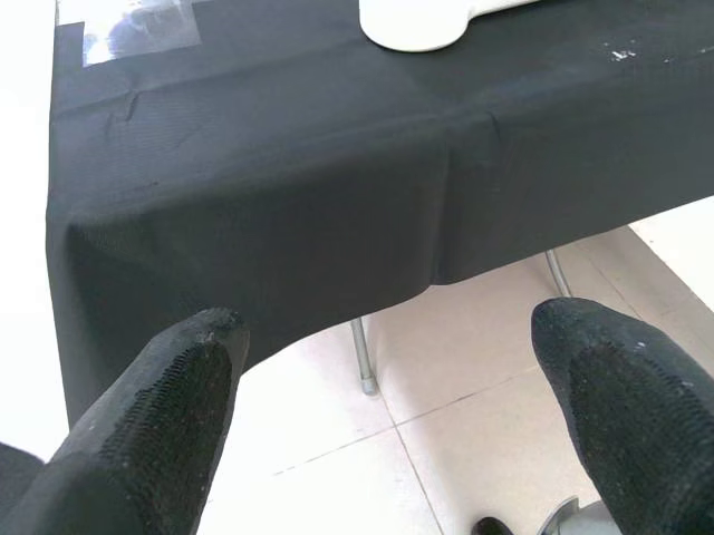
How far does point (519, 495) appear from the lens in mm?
793

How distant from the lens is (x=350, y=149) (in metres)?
0.286

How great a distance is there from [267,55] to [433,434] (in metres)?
0.732

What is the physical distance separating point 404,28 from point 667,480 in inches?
11.90

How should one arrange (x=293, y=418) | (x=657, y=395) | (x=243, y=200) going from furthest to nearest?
(x=293, y=418) → (x=243, y=200) → (x=657, y=395)

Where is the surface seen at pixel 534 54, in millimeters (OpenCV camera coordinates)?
(123, -154, 318)

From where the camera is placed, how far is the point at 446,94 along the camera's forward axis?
296 millimetres

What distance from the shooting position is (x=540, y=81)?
30.1 cm

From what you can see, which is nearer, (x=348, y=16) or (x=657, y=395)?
(x=657, y=395)

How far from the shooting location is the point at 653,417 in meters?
0.064

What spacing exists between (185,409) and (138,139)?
0.265m

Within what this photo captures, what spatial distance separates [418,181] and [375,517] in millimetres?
666

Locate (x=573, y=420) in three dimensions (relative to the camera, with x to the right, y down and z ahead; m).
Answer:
(0.040, 0.028, 0.084)

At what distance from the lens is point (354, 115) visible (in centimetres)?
28.9

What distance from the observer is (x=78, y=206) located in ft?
0.847

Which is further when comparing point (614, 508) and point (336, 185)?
point (336, 185)

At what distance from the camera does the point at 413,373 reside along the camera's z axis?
0.923m

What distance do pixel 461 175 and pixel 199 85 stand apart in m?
0.194

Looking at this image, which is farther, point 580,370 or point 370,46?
point 370,46

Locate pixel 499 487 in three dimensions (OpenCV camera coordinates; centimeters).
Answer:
(24.5, 38.3, 80.2)

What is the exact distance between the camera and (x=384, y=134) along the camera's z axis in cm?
28.8

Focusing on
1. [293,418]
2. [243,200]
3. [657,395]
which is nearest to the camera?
[657,395]

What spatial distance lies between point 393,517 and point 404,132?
2.307 feet
